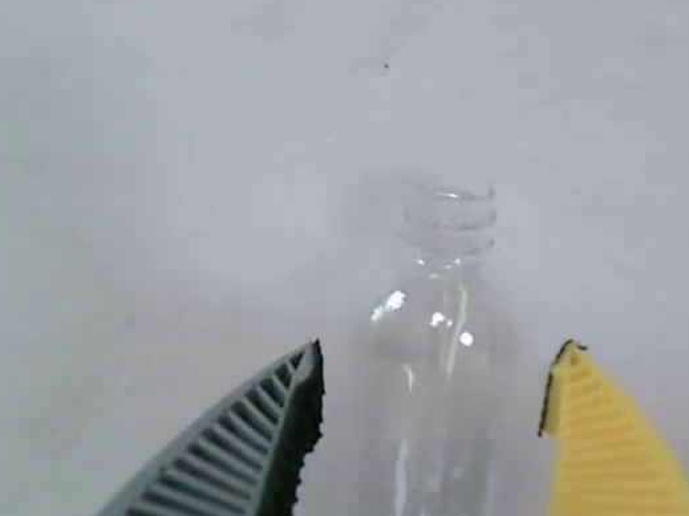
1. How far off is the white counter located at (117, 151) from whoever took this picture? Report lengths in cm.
16.6 centimeters
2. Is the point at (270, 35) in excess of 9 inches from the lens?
No
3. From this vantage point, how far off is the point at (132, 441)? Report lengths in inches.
8.1 inches
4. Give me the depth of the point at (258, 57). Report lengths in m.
0.147 meters
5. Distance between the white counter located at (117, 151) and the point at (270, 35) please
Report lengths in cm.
5.4 centimeters
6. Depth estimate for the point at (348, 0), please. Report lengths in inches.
5.4 inches
